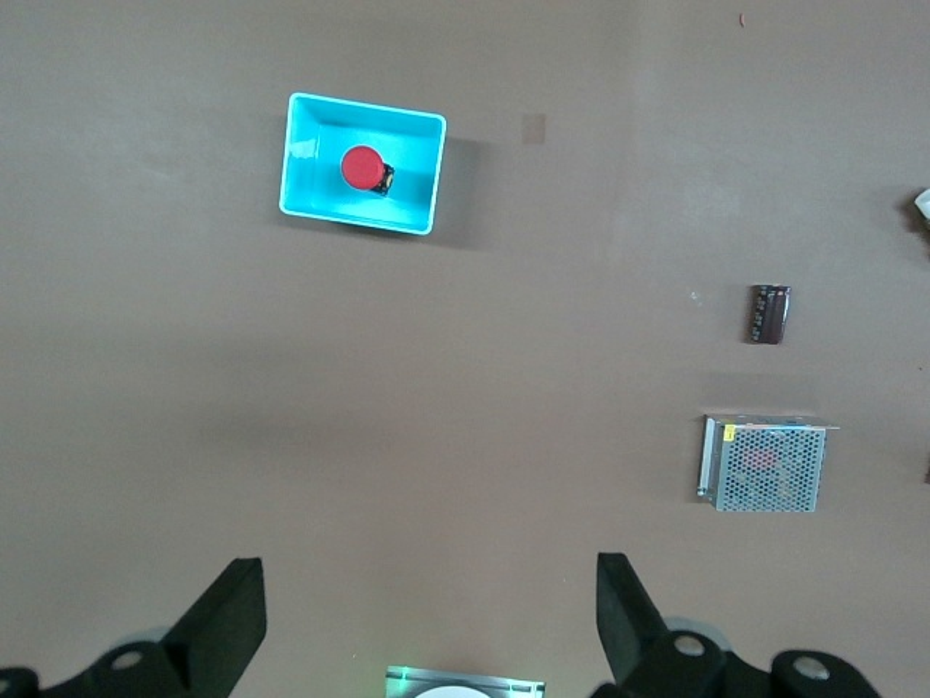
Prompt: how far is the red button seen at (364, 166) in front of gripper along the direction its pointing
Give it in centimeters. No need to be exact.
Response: 36 centimeters

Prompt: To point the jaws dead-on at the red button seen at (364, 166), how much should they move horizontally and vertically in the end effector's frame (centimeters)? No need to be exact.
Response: left: 9 centimeters, up: 20 centimeters

